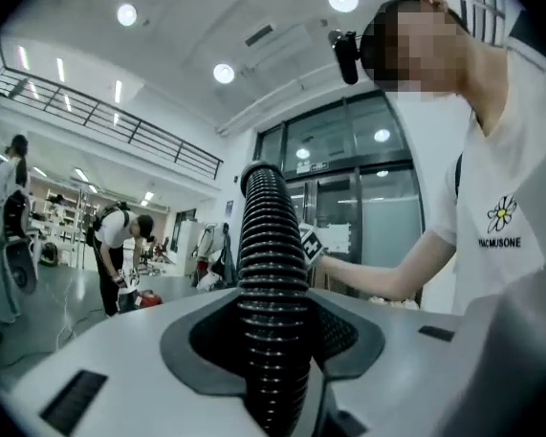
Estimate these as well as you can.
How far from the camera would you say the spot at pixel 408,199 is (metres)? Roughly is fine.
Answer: 1.7 metres
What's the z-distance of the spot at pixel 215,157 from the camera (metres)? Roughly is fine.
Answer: 4.3 metres
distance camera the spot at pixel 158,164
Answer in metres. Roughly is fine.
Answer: 2.8 metres
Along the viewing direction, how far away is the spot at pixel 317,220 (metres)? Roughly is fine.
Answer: 2.5 metres
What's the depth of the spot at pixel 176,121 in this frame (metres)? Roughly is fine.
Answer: 3.3 metres
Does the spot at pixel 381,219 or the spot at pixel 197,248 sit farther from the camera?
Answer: the spot at pixel 197,248
